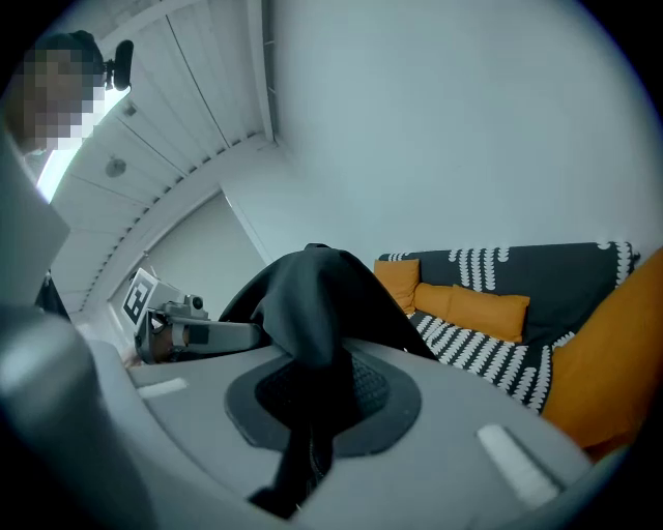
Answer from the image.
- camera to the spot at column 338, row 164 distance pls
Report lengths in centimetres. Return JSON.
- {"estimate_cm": 109.3}
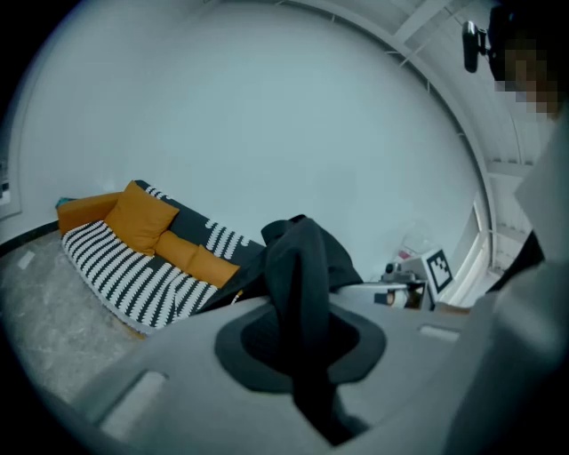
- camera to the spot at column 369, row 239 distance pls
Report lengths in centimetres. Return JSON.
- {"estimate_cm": 90.2}
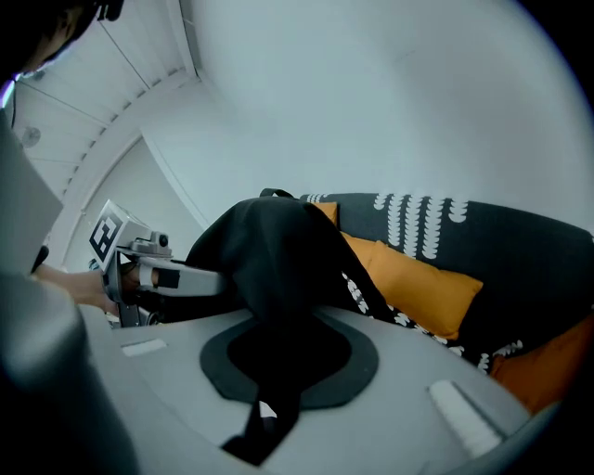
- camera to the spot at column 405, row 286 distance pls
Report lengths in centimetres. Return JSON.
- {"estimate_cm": 34.0}
